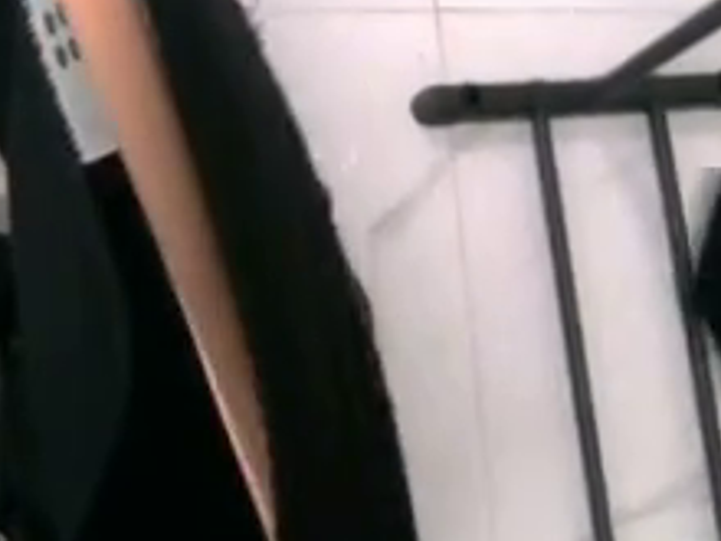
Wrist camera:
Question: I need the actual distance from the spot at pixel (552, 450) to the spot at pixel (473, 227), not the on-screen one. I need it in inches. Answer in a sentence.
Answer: Measured in 3D, the distance from the spot at pixel (552, 450) to the spot at pixel (473, 227) is 9.9 inches.

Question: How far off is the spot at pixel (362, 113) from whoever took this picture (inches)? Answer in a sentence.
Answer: The distance from the camera to the spot at pixel (362, 113) comes out to 45.9 inches.

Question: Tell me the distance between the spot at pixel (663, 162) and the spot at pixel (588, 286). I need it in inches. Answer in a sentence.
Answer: The straight-line distance between the spot at pixel (663, 162) and the spot at pixel (588, 286) is 6.7 inches.

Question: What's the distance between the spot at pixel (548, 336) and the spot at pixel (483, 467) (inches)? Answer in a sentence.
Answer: The spot at pixel (548, 336) and the spot at pixel (483, 467) sit about 6.2 inches from each other.

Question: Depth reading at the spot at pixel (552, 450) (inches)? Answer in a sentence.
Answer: From where the picture was taken, the spot at pixel (552, 450) is about 45.8 inches away.

